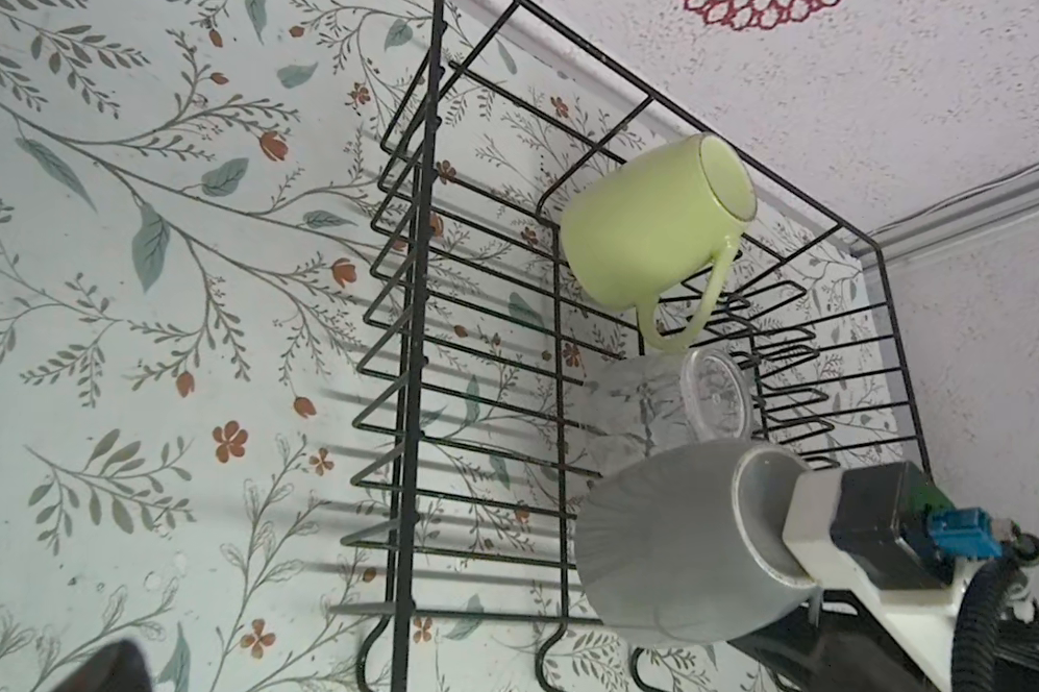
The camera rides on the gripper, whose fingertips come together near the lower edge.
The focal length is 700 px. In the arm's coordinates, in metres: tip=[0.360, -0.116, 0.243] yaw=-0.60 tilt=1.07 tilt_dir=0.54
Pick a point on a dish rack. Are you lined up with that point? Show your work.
Dish rack: at (500, 137)
Where the gripper would land, going straight down: (121, 659)
Gap right in the picture ≈ 0.171 m
Gap up in the picture ≈ 0.297 m
Picture right, in the arm's axes = (cos(yaw), sin(yaw)) = (cos(-0.60), sin(-0.60)) = (0.825, -0.565)
Picture up, in the arm's axes = (-sin(yaw), cos(yaw)) = (0.565, 0.825)
Move = gap right × picture right + gap up × picture up = 0.171 × (0.825, -0.565) + 0.297 × (0.565, 0.825) = (0.309, 0.148) m
New position = tip + move = (0.360, -0.116) + (0.309, 0.148) = (0.669, 0.032) m
Length of the move = √(0.309² + 0.148²) = 0.343 m
Lined up (within 0.02 m)? 0.343 ≥ 0.02, so no
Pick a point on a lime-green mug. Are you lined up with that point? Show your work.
Lime-green mug: at (652, 223)
Where the gripper would land, going straight down: (121, 659)
Gap right in the picture ≈ 0.220 m
Gap up in the picture ≈ 0.213 m
Picture right, in the arm's axes = (cos(yaw), sin(yaw)) = (cos(-0.60), sin(-0.60)) = (0.825, -0.565)
Picture up, in the arm's axes = (-sin(yaw), cos(yaw)) = (0.565, 0.825)
Move = gap right × picture right + gap up × picture up = 0.220 × (0.825, -0.565) + 0.213 × (0.565, 0.825) = (0.302, 0.051) m
New position = tip + move = (0.360, -0.116) + (0.302, 0.051) = (0.662, -0.065) m
Length of the move = √(0.302² + 0.051²) = 0.306 m
Lined up (within 0.02 m)? 0.306 ≥ 0.02, so no
